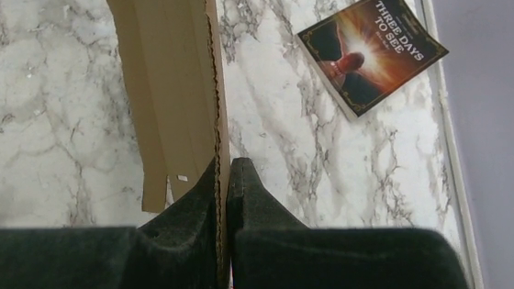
Does the book at 367,49 measure less than 9 cm from side to side? Return a boolean. false
what is distance of the book at 367,49 to the camera Approximately 53.4 cm.
